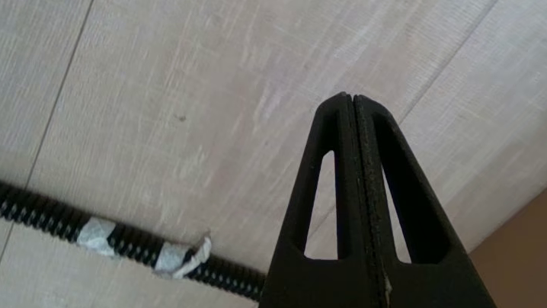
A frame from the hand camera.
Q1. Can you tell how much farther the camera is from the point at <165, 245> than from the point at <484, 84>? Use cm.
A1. 6.6 centimetres

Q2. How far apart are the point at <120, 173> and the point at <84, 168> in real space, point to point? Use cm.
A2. 2.4 centimetres

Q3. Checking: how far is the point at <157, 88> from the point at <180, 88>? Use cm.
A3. 1.5 centimetres

